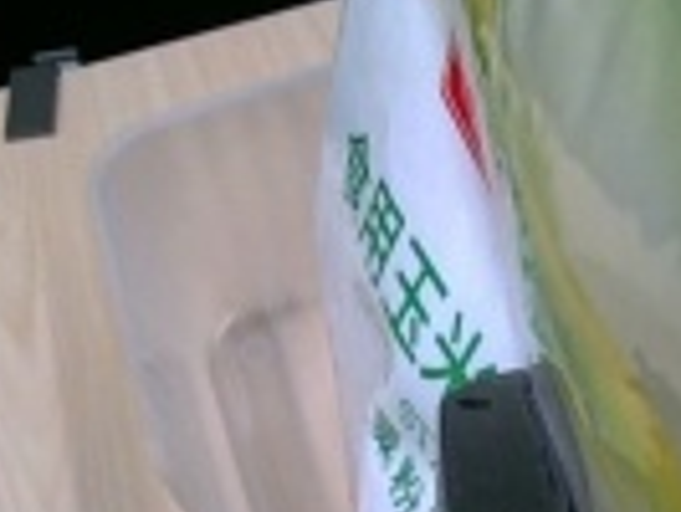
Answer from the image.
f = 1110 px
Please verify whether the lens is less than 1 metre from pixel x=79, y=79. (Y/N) Y
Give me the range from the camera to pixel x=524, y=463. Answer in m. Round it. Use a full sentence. From where the picture was taken, pixel x=524, y=463 is about 0.09 metres away.
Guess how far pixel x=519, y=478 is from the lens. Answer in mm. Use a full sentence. The depth of pixel x=519, y=478 is 86 millimetres.
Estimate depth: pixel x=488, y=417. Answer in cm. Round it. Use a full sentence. Pixel x=488, y=417 appears at a camera distance of 10 centimetres.
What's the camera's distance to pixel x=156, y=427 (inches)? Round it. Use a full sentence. The distance between the lens and pixel x=156, y=427 is 11 inches.
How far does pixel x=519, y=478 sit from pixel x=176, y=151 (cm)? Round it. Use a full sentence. Pixel x=176, y=151 and pixel x=519, y=478 are 28 centimetres apart.
